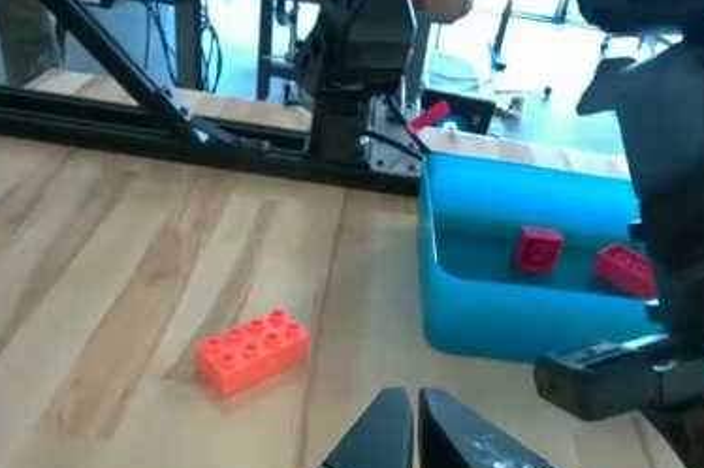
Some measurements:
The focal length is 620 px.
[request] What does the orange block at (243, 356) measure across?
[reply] approximately 3.6 centimeters
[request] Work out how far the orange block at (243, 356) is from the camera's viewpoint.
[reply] approximately 36.6 centimeters
